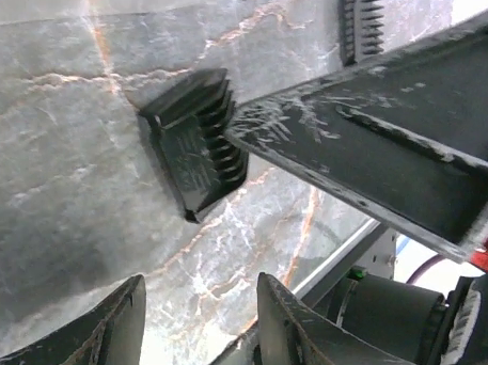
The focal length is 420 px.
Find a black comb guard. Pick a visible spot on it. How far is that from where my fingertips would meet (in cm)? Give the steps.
Where the fingertips would meet: at (200, 287), depth: about 14.9 cm
Black comb guard: at (186, 118), depth: about 15.4 cm
Ahead = object depth - fingertip depth = 15.4 - 14.9 = 0.5 cm
Right of the fingertips: about -0.5 cm
Down from the fingertips: about -6.1 cm
Total distance = sqrt(ahead^2 + right^2 + down^2) = sqrt(0.5^2 + (-0.5)^2 + (-6.1)^2) = 6.1 cm
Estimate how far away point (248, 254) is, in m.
0.22
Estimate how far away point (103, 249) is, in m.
0.15
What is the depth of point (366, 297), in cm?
27.5
